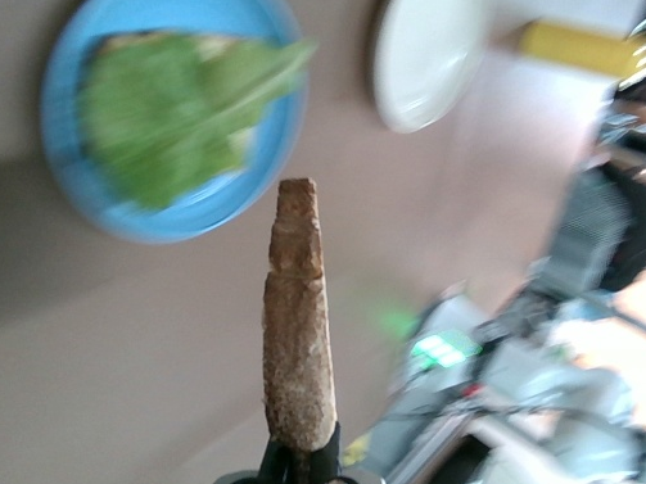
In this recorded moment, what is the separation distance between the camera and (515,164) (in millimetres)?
1048

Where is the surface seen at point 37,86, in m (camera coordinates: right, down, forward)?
(-0.173, -0.094, 0.309)

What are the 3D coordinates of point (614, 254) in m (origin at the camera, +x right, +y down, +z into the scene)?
(1.332, 0.059, 2.219)

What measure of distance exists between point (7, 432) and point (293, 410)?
0.371 meters

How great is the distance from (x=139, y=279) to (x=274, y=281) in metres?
0.322

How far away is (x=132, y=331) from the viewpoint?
44.8cm

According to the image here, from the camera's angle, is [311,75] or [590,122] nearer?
[311,75]

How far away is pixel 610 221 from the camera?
6.964ft

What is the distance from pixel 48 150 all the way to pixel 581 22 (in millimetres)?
1000

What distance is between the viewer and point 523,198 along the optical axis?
1204 millimetres

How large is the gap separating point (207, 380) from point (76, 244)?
0.251 metres

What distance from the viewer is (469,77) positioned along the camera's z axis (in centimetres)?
71.8

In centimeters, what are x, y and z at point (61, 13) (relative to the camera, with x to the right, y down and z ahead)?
(-15.5, -13.5, 30.3)

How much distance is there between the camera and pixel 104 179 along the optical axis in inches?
13.75

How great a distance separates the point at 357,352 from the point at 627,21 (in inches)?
41.51

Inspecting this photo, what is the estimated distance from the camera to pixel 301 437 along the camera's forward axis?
0.133 metres

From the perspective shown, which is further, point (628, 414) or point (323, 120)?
point (628, 414)

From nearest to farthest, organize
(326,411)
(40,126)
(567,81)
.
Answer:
1. (326,411)
2. (40,126)
3. (567,81)

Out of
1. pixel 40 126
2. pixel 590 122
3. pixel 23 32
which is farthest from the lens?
pixel 590 122

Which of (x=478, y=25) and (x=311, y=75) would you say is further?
(x=478, y=25)

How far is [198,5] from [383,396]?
88.5cm

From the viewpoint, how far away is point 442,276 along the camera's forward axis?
100.2 centimetres

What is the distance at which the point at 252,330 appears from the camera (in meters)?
0.584
